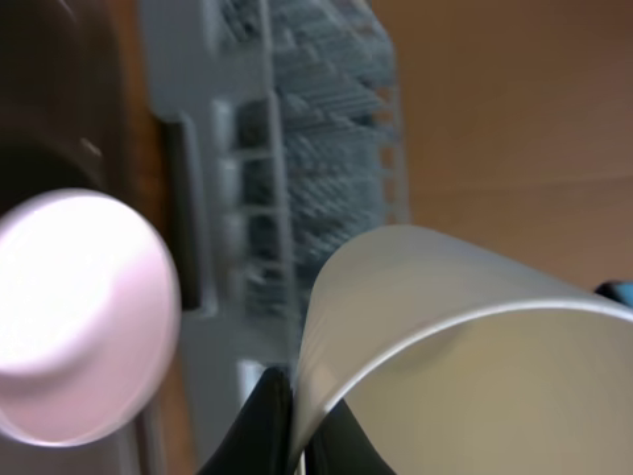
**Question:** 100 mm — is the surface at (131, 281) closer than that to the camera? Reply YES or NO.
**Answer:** NO

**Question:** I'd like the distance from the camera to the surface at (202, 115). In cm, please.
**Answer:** Roughly 30.1 cm from the viewpoint.

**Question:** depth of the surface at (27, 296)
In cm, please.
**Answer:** It's 21.7 cm away.

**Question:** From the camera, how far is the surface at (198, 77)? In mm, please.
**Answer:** It's about 297 mm away.

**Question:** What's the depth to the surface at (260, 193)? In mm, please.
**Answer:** Close to 297 mm.

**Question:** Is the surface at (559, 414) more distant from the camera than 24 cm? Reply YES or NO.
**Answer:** NO

